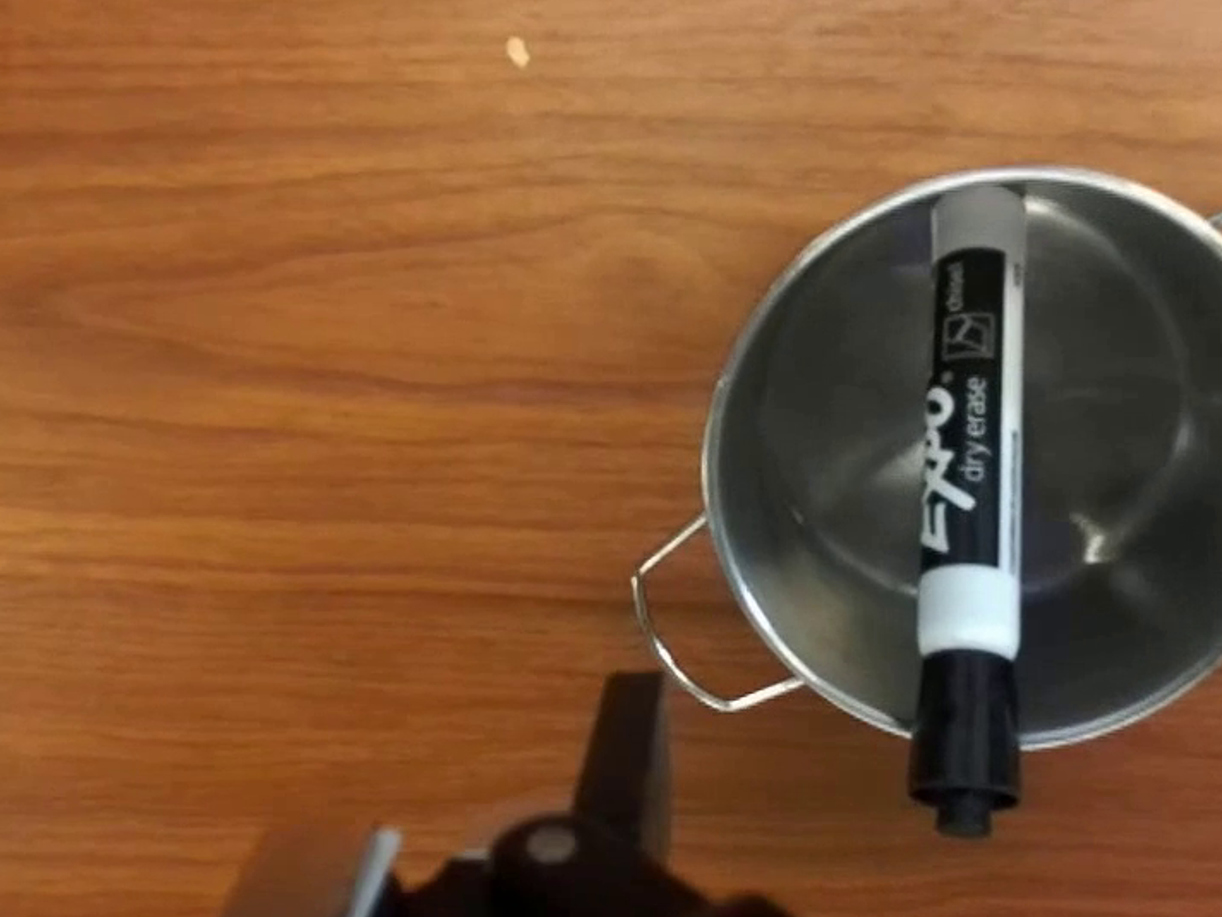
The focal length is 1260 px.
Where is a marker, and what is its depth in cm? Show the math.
Pixel: (973, 411)
Opposite edges: (962, 835), (988, 185)
Apparent span = sqrt((988 - 962)^2 + (835 - 185)^2) = 651 px
True span: about 10.3 cm
Depth = focal length * true span / apparent span = 1260 * 10.3 / 651 = 19.9 cm
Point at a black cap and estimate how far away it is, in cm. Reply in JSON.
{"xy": [968, 725], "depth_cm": 19.1}
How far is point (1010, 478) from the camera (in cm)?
20.7
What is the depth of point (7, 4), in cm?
25.8
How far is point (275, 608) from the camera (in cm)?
29.1
